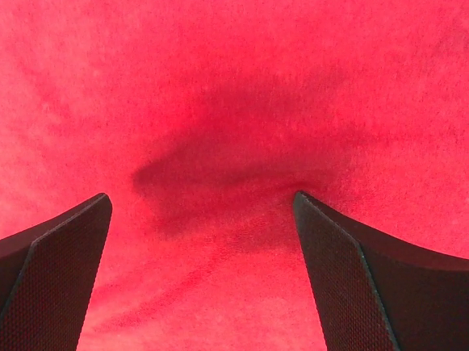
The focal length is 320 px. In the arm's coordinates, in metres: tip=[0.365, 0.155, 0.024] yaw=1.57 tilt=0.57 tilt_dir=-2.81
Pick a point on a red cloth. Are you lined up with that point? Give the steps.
Red cloth: pixel (198, 93)
Going straight down, the gripper lands at: (204, 192)
Gap right in the image ≈ -0.001 m
Gap up in the image ≈ 0.049 m
Image right, in the arm's axes = (cos(yaw), sin(yaw)) = (cos(1.57), sin(1.57)) = (0.001, 1.000)
Image up, in the arm's axes = (-sin(yaw), cos(yaw)) = (-1.000, 0.001)
Move = gap right × image right + gap up × image up = -0.001 × (0.001, 1.000) + 0.049 × (-1.000, 0.001) = (-0.049, -0.001) m
New position = tip + move = (0.365, 0.155) + (-0.049, -0.001) = (0.316, 0.154) m
Distance to move = √((-0.049)² + (-0.001)²) = 0.049 m
Lined up (within 0.02 m)? 0.049 ≥ 0.02, so no
